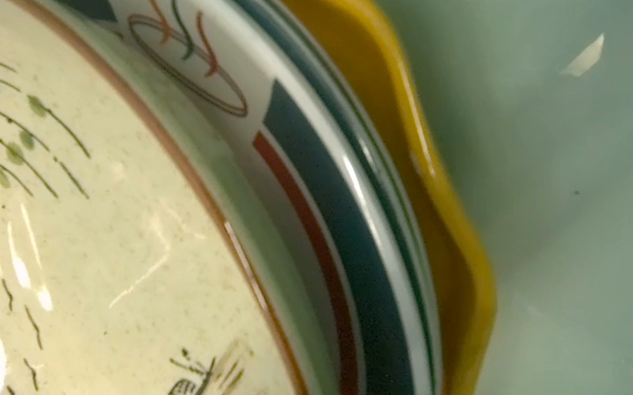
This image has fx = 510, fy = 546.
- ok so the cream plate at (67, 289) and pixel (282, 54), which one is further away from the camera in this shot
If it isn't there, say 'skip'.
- Of the cream plate at (67, 289) and pixel (282, 54), the more remote from the camera is the cream plate at (67, 289).
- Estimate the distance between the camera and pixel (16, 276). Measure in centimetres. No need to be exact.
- Relative to the camera, pixel (16, 276) sits at a depth of 14 centimeters.
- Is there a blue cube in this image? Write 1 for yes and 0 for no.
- 0
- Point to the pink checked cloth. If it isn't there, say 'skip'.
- skip
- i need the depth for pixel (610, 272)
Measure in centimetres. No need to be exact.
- From the viewpoint of this photo, pixel (610, 272) is 12 centimeters away.
